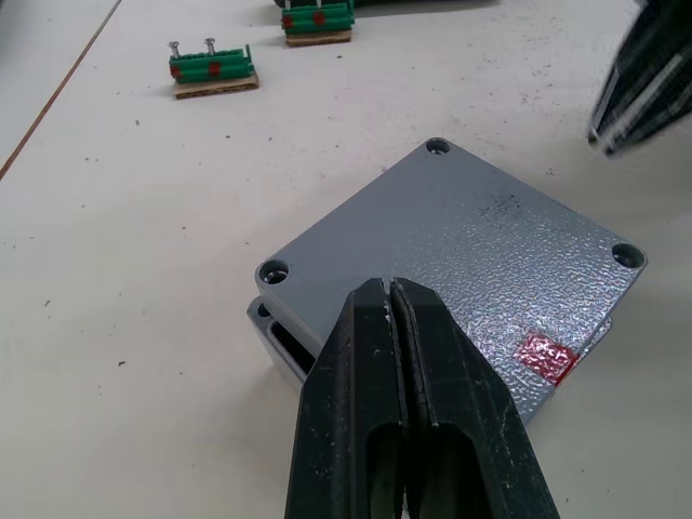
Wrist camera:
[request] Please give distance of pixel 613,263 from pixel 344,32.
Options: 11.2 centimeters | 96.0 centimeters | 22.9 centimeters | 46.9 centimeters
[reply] 22.9 centimeters
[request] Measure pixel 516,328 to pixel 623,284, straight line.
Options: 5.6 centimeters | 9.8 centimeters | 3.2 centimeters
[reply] 3.2 centimeters
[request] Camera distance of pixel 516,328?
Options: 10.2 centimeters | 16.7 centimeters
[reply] 10.2 centimeters
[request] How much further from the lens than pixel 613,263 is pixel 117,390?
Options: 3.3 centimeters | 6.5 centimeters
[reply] 3.3 centimeters
